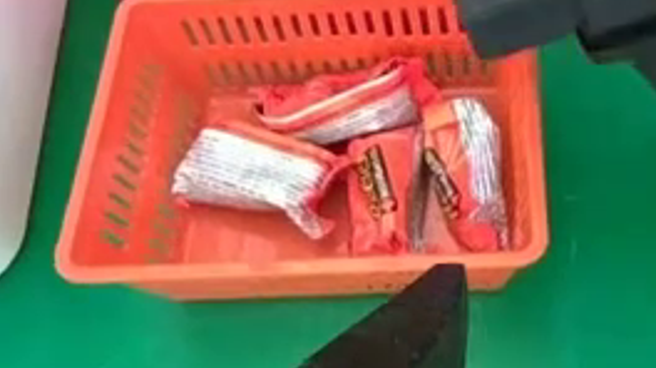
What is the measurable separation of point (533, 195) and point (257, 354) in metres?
0.120

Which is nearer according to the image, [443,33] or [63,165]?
[443,33]

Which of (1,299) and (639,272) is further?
(1,299)

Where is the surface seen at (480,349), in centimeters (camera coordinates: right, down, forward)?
(5.5, 5.9, 28.4)

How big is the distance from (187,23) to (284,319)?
0.116 m

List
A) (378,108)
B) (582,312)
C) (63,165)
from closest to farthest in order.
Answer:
(582,312) < (378,108) < (63,165)

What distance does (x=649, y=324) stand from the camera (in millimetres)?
273

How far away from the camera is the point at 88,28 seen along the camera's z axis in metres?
0.392

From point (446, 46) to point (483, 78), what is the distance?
0.022m

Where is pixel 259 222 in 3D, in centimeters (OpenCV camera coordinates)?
(-2.5, 1.5, 32.5)

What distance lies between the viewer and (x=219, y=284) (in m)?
0.282

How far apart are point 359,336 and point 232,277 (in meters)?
0.178

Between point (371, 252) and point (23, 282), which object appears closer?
point (371, 252)

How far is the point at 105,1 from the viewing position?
1.304 feet

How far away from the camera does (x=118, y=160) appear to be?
0.300m

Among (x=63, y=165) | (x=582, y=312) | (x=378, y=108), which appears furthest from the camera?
(x=63, y=165)

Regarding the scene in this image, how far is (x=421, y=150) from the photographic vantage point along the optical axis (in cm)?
30.4

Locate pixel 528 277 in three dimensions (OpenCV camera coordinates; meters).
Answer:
(0.074, 0.035, 0.292)

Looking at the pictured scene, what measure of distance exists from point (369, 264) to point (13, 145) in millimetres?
165

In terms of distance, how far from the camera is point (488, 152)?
28.5 centimetres

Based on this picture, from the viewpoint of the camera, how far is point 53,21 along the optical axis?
0.383 meters

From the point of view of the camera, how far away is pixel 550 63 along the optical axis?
0.333 metres

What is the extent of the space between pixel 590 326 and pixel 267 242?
4.97 inches
